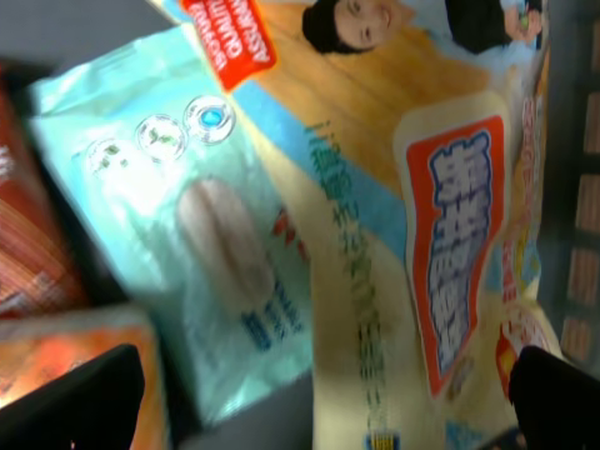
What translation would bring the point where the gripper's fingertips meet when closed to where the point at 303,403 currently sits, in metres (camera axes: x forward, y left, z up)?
(0.080, 0.003, -0.043)

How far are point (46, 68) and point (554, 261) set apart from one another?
225mm

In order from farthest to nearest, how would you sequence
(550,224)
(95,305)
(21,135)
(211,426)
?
(550,224) → (211,426) → (95,305) → (21,135)

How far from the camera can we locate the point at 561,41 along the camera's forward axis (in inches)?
6.84

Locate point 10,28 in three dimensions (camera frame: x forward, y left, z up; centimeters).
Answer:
(12.3, 8.4, 5.8)

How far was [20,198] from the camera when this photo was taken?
118mm

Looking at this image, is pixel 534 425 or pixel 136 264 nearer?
pixel 534 425

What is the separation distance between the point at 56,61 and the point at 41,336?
0.081 meters

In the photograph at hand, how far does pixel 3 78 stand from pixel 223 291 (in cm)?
8.5

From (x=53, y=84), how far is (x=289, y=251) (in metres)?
0.085

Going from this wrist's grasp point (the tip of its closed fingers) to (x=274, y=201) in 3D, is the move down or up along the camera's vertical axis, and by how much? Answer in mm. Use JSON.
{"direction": "up", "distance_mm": 41}

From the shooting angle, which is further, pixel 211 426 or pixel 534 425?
pixel 211 426

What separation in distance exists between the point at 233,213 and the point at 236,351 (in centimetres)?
4.9

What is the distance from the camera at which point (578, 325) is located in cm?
18.7

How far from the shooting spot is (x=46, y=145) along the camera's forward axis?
122mm

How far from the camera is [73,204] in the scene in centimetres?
13.0

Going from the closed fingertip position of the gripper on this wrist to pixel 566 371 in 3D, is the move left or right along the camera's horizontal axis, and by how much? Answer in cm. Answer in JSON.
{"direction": "right", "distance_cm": 4.6}

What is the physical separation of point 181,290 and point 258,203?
0.121 feet

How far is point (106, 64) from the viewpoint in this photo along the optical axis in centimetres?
12.2

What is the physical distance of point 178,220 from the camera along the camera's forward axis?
0.409 ft

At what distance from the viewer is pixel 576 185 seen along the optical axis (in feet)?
0.591

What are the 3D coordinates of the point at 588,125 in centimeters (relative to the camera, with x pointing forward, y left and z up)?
(17.3, -12.9, 4.5)

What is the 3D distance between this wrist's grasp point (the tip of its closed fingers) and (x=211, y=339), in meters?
0.054

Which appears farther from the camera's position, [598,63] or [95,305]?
[598,63]

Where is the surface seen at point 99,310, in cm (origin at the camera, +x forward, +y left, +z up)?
(12.8, 6.1, -2.6)

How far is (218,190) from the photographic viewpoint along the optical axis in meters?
0.124

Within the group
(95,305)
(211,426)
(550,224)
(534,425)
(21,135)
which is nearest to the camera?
(534,425)
